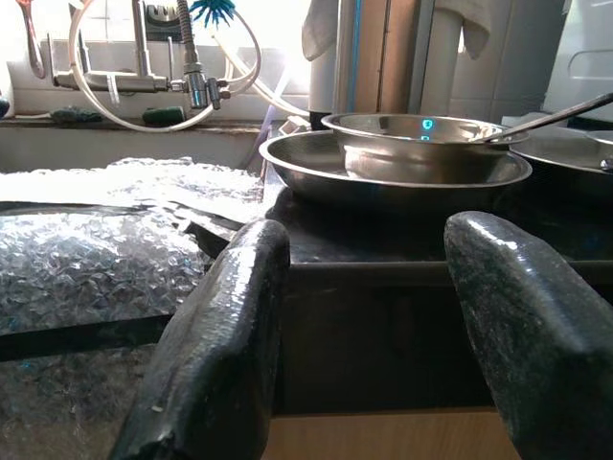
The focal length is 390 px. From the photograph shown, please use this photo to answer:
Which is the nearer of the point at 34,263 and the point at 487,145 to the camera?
the point at 34,263

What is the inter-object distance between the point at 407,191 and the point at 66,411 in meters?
0.199

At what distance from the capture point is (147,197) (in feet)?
0.670

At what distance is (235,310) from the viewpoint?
2.38 inches

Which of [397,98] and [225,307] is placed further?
[397,98]

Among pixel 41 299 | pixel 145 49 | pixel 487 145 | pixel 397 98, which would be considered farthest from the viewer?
pixel 145 49

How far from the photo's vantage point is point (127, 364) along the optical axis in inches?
6.63

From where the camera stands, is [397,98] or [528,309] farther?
[397,98]

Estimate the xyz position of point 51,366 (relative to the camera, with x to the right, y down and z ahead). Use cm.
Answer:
(-11.2, 6.2, 17.0)

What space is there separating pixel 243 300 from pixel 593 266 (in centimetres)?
21.6

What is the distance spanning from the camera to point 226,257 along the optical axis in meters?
0.074

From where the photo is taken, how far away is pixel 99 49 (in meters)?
0.630

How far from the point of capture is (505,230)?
0.078m

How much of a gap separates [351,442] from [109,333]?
17.0 centimetres

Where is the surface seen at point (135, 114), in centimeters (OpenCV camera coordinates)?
(-28.3, -18.9, 64.5)

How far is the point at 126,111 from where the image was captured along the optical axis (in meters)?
0.640

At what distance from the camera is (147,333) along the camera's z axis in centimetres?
16.8

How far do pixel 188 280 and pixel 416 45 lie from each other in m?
0.390

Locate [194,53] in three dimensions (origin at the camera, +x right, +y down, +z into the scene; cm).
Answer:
(-13.3, -21.3, 46.8)

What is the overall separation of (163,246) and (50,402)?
0.086 m

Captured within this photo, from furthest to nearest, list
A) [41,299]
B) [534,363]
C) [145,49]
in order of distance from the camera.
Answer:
[145,49] → [41,299] → [534,363]

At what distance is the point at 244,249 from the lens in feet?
0.251

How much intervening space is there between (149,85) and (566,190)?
0.585 m
